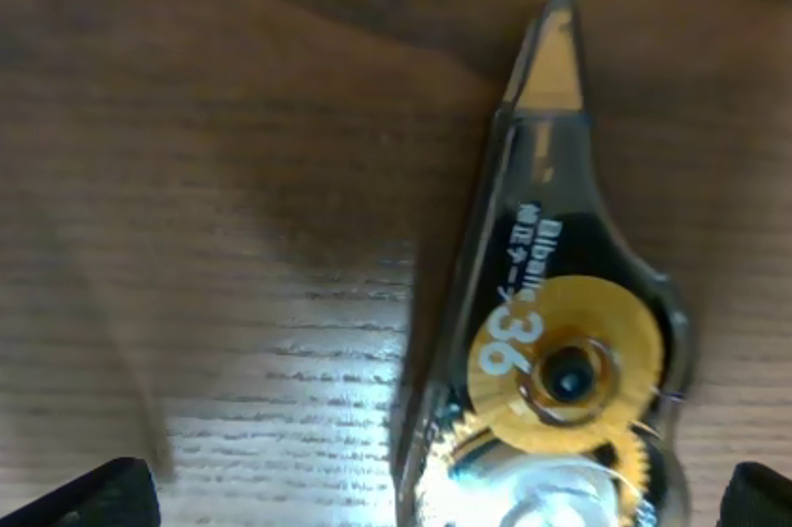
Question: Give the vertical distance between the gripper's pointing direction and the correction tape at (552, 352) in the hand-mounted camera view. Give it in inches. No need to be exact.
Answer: 1 up

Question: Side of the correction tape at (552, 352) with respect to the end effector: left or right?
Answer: right

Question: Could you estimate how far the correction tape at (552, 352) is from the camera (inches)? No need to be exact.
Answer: 3

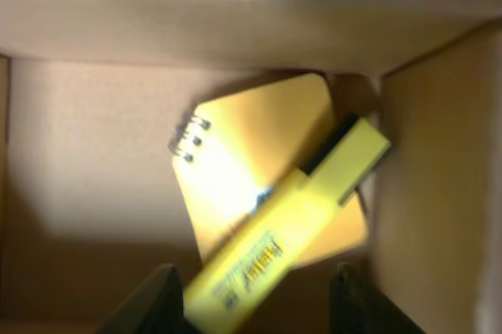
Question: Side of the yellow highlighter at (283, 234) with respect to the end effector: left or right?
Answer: right

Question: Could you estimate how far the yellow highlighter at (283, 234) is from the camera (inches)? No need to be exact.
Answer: 7

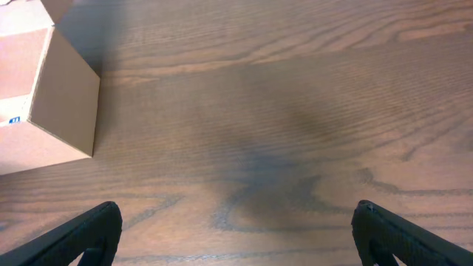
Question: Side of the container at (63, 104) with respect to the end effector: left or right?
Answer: left

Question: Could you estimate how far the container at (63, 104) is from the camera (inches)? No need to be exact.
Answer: 11

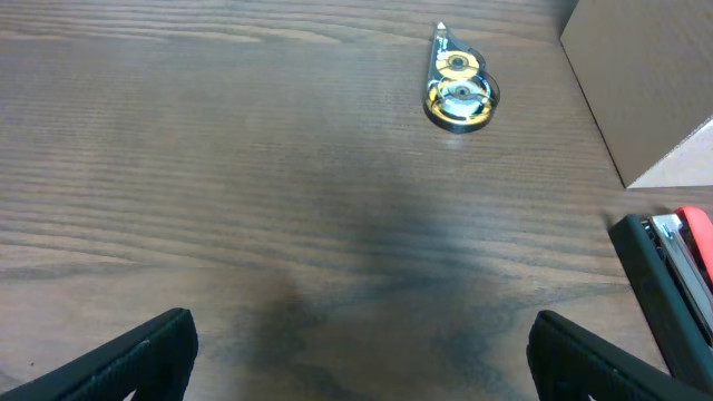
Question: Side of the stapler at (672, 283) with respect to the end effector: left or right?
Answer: right

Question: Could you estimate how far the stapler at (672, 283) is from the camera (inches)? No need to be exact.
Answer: 6

